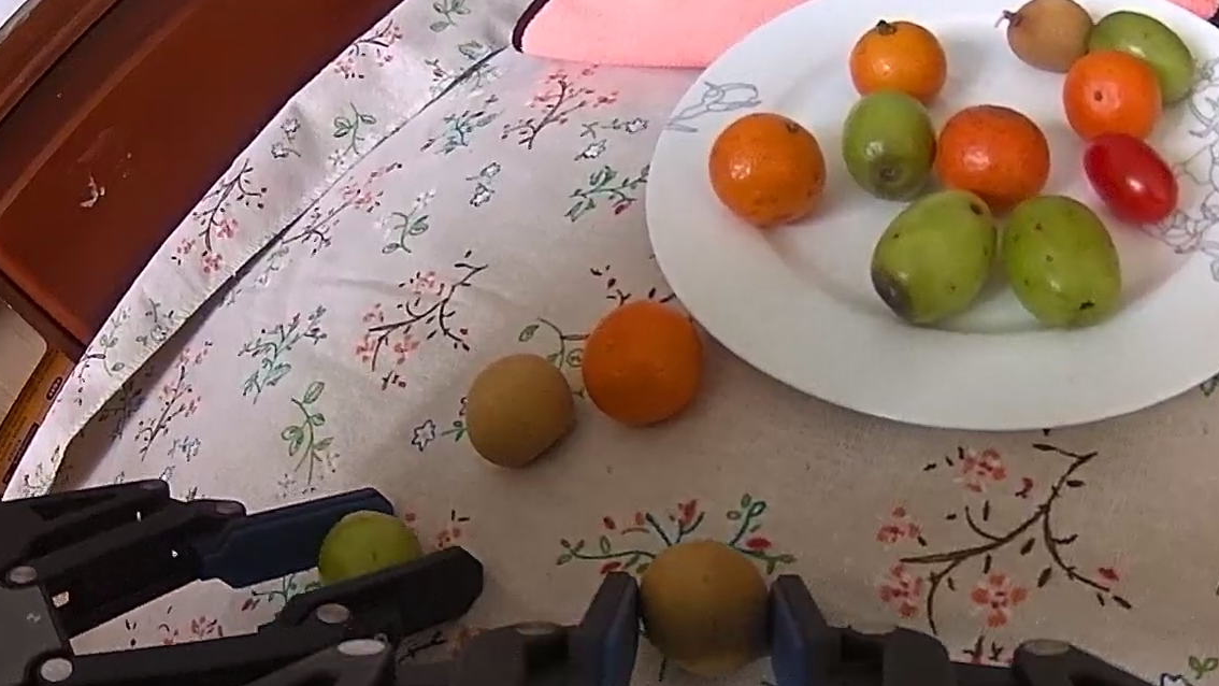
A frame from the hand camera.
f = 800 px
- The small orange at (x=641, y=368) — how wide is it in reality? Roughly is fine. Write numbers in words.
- three centimetres
